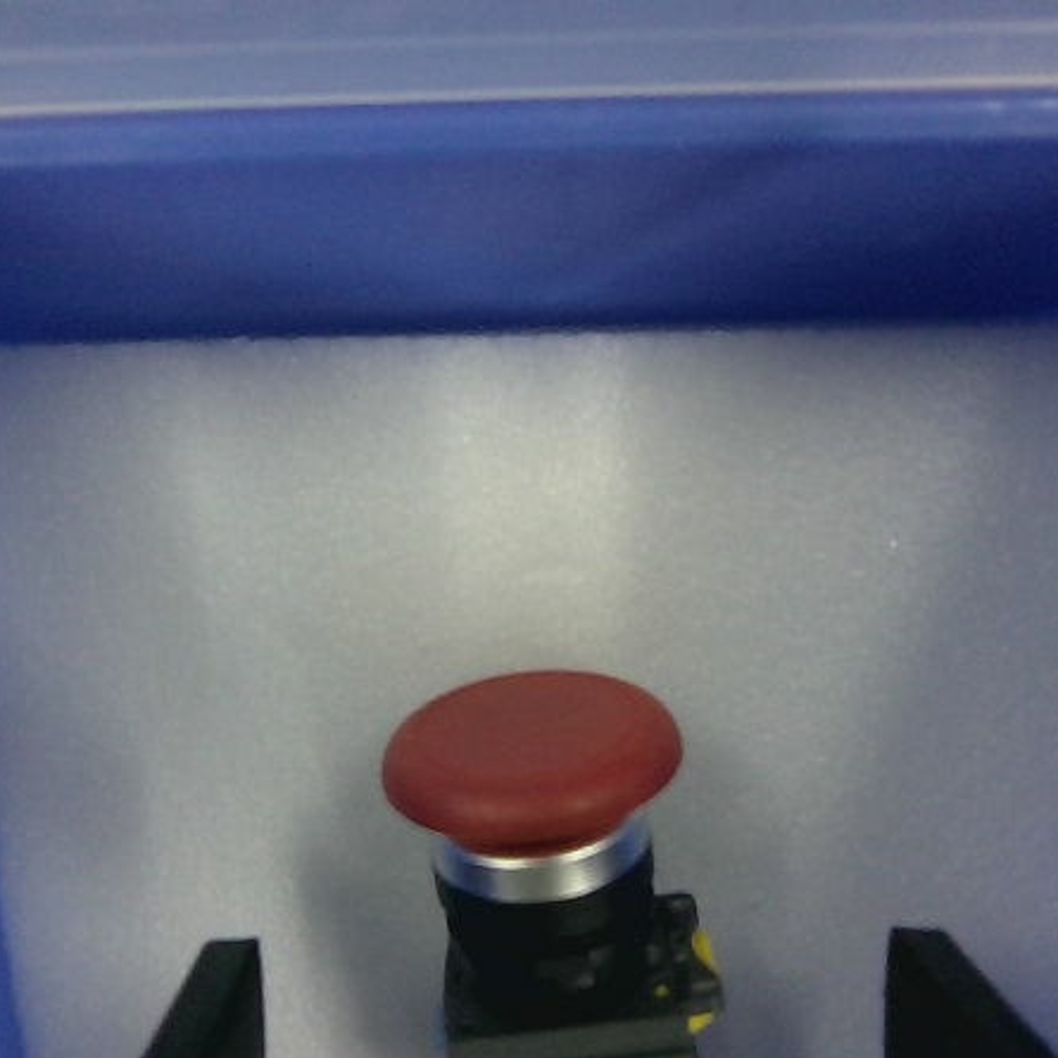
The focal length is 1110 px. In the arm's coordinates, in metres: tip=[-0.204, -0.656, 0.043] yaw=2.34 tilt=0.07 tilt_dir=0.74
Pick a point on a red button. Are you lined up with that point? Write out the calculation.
Red button: pixel (531, 764)
Spot straight below the gripper: (568, 968)
Offset right in the image ≈ -0.006 m
Offset up in the image ≈ 0.037 m
Image right, in the arm's axes = (cos(yaw), sin(yaw)) = (cos(2.34), sin(2.34)) = (-0.696, 0.718)
Image up, in the arm's axes = (-sin(yaw), cos(yaw)) = (-0.718, -0.696)
Move = offset right × image right + offset up × image up = -0.006 × (-0.696, 0.718) + 0.037 × (-0.718, -0.696) = (-0.022, -0.030) m
New position = tip + move = (-0.204, -0.656) + (-0.022, -0.030) = (-0.226, -0.686) m
Length of the move = √((-0.022)² + (-0.030)²) = 0.037 m
Lined up (within 0.02 m)? 0.037 ≥ 0.02, so no
